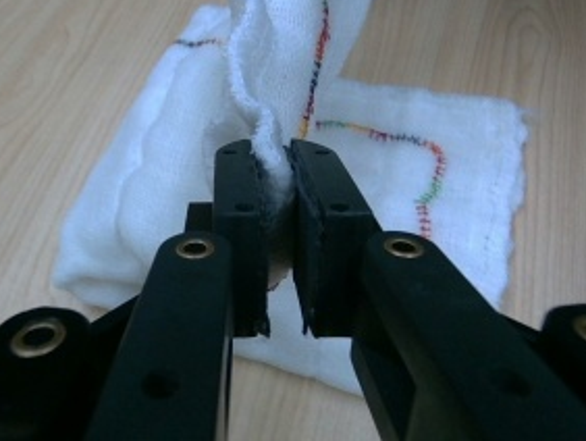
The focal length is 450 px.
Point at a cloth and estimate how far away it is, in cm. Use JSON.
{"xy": [246, 82], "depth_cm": 9.7}
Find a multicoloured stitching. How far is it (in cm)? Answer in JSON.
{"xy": [377, 134], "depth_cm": 20.0}
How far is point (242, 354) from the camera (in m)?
0.156
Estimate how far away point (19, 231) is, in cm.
19.1
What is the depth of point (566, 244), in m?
0.169
